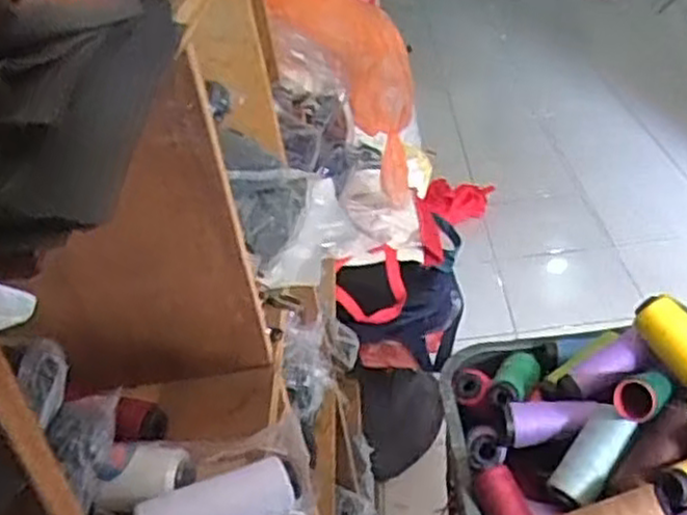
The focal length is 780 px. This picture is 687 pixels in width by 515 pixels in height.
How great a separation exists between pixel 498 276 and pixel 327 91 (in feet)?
4.423

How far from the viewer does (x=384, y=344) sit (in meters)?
1.573

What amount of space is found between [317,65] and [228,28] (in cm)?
44.1

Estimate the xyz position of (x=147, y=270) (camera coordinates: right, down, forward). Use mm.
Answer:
(-164, 11, 678)

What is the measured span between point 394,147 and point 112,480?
42.06 inches

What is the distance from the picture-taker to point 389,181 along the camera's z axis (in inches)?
62.87

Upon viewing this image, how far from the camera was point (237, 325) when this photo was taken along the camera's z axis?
0.709 m

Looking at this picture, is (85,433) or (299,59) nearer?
(85,433)

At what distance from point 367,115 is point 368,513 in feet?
2.316

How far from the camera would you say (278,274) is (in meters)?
0.856

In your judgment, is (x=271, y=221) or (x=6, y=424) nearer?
(x=6, y=424)

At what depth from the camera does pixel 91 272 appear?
67.6 centimetres

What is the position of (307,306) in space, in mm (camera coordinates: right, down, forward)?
(-47, 66, 1057)

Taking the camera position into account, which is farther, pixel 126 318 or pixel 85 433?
pixel 126 318

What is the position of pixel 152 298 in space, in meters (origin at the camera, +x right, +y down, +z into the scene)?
(-0.163, 0.035, 0.692)

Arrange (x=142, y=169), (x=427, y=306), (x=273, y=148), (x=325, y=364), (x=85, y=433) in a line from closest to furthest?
(x=85, y=433) < (x=142, y=169) < (x=273, y=148) < (x=325, y=364) < (x=427, y=306)

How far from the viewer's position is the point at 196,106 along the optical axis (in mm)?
599

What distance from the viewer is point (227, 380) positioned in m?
0.727

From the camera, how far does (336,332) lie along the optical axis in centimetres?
115.5

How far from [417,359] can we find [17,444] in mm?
1353

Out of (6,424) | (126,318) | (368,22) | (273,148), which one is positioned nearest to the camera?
(6,424)

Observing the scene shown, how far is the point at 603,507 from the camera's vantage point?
2.208 feet

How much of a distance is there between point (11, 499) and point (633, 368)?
640 millimetres
